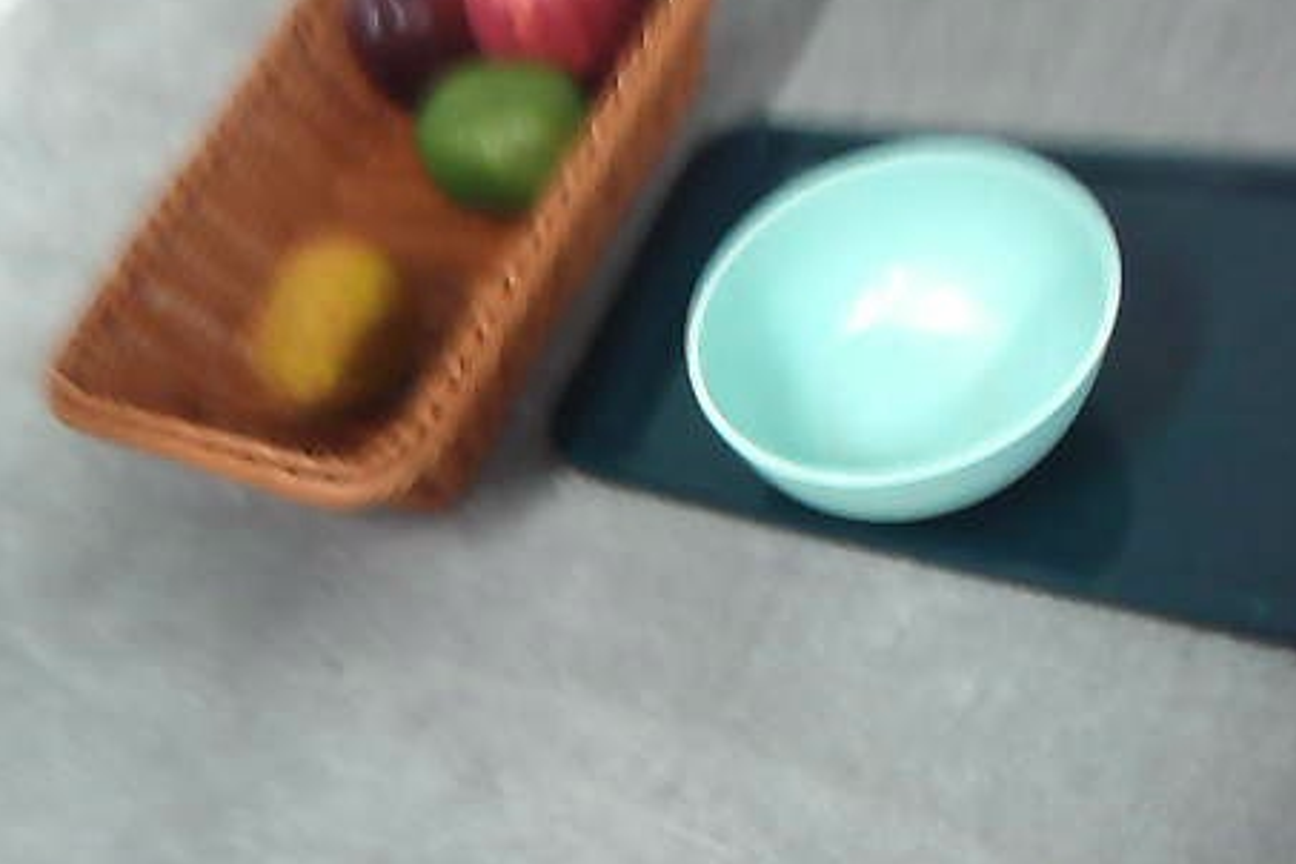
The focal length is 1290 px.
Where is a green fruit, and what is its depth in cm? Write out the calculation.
Position in the image: (499, 127)
Opposite edges: (452, 198), (534, 64)
Apparent span = √((534 − 452)² + (198 − 64)²) = 157 px
Real span ≈ 5.7 cm
Depth = focal length × real span / apparent span = 1290 × 5.7 / 157 = 46.8 cm
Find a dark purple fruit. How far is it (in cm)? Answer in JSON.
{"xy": [407, 21], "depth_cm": 51.1}
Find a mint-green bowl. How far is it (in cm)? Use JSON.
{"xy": [899, 333], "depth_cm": 42.2}
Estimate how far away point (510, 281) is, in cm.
43.4
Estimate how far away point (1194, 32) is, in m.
0.447
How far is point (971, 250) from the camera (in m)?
0.402
